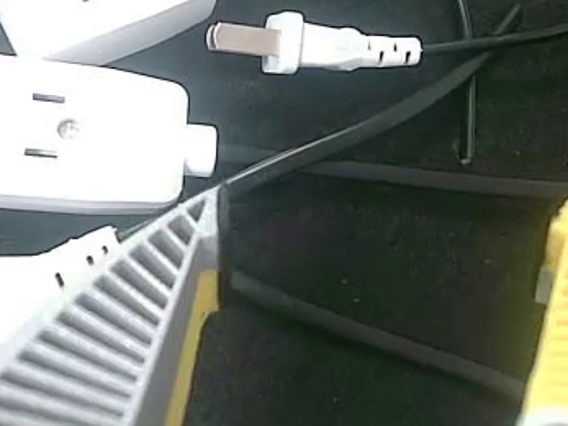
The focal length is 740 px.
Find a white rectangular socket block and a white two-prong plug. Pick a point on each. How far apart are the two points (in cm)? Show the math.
White rectangular socket block: pixel (38, 135), depth ≈ 15.4 cm
White two-prong plug: pixel (290, 45), depth ≈ 17.1 cm
Difference across the image ≈ 5.5 cm
Depth difference = 17.1 − 15.4 = 1.7 cm
Distance = √(difference across the image² + depth difference²) = √(5.5² + 1.7²) = 5.8 cm
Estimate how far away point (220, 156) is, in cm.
17.0
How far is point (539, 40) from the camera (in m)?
0.20
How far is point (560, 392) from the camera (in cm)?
8.6
